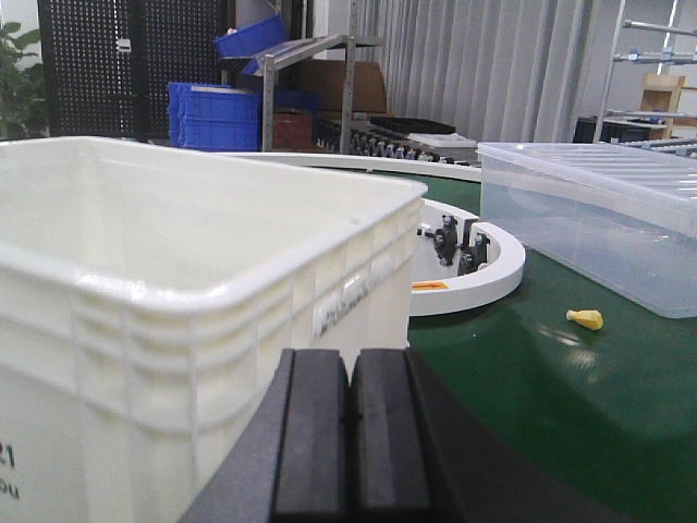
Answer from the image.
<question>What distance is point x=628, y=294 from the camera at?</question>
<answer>around 83.3cm</answer>
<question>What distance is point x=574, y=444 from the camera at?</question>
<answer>around 49.4cm</answer>
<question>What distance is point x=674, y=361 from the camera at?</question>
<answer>around 65.0cm</answer>
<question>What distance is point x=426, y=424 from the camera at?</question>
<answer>around 9.2cm</answer>
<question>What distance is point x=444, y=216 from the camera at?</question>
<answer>around 117.8cm</answer>
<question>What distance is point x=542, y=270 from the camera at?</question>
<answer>around 93.8cm</answer>
